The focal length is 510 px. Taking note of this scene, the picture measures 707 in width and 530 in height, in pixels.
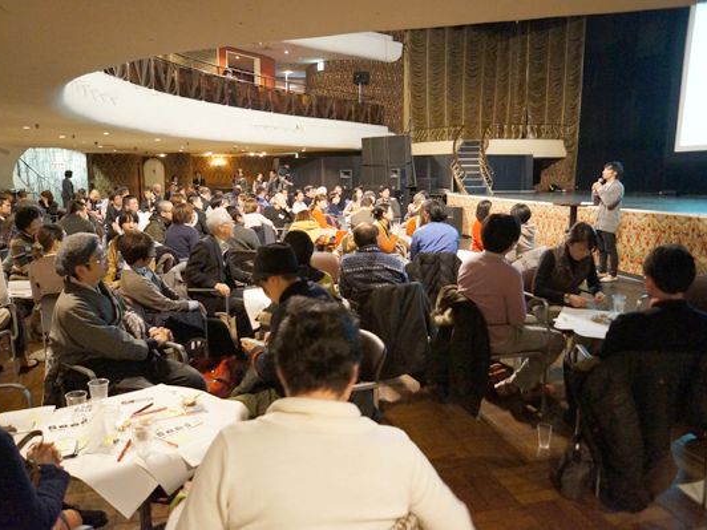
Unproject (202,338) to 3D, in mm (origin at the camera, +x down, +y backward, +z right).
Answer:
(565, -3939, -1167)

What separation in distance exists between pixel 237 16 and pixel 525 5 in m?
1.86

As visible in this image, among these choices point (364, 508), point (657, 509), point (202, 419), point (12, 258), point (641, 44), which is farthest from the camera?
point (641, 44)

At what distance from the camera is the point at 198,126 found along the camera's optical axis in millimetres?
11802

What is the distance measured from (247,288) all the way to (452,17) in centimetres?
253

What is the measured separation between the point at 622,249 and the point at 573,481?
6.07m

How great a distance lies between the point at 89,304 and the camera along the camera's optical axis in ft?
7.66

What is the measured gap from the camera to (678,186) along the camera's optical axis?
14.5 m

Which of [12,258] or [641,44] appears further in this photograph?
[641,44]

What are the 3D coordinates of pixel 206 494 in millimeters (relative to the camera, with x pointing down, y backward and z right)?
(425, -942, -272)

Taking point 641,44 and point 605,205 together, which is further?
point 641,44

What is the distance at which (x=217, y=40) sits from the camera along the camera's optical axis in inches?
156

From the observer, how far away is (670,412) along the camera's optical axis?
208 centimetres

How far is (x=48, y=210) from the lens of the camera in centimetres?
931

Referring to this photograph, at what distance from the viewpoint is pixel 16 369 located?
3815 mm

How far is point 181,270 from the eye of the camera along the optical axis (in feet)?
14.9

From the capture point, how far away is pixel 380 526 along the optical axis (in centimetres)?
97

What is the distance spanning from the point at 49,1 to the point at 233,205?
3475 mm

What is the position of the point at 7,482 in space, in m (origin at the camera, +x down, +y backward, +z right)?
(0.49, -1.15, -0.78)

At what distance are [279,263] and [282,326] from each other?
1.23 m

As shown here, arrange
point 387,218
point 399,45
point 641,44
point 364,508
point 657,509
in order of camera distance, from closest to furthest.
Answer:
1. point 364,508
2. point 657,509
3. point 387,218
4. point 641,44
5. point 399,45

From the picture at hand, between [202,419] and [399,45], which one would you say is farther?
[399,45]

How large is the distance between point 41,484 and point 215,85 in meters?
12.9
